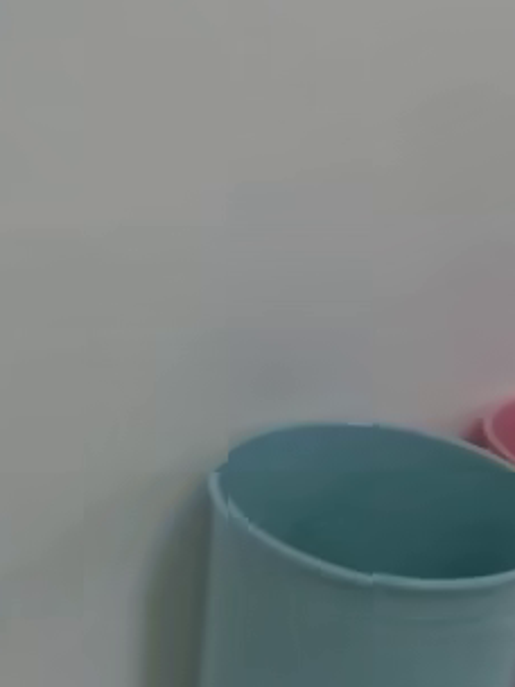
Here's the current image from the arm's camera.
Prompt: What's the range from the camera to the surface at [263, 419]? I need it in millimeters. Number only.
Response: 472

Prompt: Out of the surface at [233, 73] and the surface at [504, 358], which is closer in?
Response: surface at [233, 73]

Prompt: How distant is the surface at [66, 642] from the surface at [236, 376]? I need it in millimeters. Number only.
Response: 158

Prompt: What's the depth of the surface at [53, 575] in this frame? I need it in millimeters. Number only.
Response: 442

Prompt: What is the depth value of the surface at [236, 376]? I need it in millimeters. Number only.
Response: 456

